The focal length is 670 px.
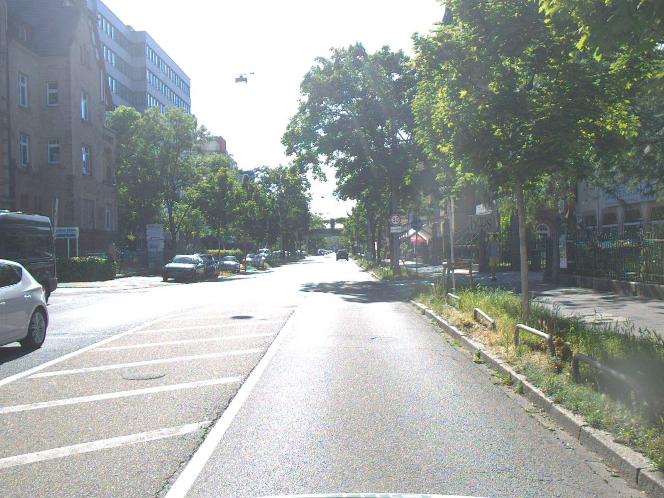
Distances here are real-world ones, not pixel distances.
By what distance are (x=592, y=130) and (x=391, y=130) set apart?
30.2 metres

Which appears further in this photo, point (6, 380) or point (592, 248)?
point (592, 248)

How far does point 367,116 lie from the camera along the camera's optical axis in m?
32.8

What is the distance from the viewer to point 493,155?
35.5ft

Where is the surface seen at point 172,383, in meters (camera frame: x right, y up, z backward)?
(-1.76, -1.42, -7.43)

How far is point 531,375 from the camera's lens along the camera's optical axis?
733 cm

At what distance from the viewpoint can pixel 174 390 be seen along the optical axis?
6990 millimetres

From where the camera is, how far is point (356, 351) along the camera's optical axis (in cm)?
979

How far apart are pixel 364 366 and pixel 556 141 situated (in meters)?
3.66

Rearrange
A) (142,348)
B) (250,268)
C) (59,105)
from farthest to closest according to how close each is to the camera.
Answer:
(250,268), (59,105), (142,348)

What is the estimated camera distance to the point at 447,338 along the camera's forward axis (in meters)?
11.1

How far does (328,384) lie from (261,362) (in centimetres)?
170

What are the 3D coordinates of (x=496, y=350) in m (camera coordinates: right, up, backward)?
(2.26, -1.33, -9.14)

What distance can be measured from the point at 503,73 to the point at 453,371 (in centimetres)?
391

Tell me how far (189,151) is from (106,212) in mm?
18716

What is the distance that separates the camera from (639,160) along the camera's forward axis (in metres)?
19.9

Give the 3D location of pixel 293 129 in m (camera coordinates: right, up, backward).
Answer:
(-2.08, 6.14, -36.21)

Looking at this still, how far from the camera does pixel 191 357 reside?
917 cm

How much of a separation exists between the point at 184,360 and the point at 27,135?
124ft

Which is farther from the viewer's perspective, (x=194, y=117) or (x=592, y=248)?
(x=194, y=117)

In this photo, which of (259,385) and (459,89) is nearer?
(259,385)

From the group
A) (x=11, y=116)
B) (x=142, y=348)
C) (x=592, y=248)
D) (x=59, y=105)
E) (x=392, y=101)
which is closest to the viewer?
(x=142, y=348)

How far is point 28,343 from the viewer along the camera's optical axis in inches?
422
